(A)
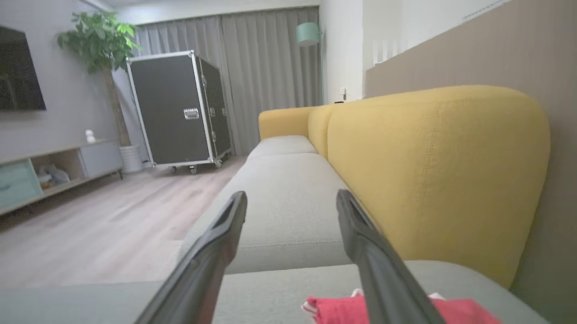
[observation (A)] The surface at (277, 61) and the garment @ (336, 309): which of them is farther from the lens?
The surface at (277, 61)
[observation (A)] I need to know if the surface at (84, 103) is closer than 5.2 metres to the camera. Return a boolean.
True
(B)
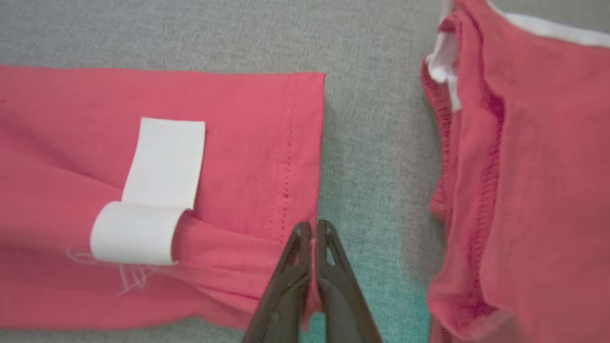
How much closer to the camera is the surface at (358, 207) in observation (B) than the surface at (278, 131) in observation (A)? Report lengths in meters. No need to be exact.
2.6 metres
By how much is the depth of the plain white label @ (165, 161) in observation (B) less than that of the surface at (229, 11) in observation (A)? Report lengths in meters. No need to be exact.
3.0 metres
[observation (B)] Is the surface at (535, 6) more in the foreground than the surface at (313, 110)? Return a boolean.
False
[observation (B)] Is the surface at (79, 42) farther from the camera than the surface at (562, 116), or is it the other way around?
The surface at (79, 42)
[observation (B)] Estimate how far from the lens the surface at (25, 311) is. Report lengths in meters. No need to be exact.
0.1 metres
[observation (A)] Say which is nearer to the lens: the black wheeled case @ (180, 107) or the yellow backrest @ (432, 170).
The yellow backrest
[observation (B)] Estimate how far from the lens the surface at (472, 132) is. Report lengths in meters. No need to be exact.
0.1 metres
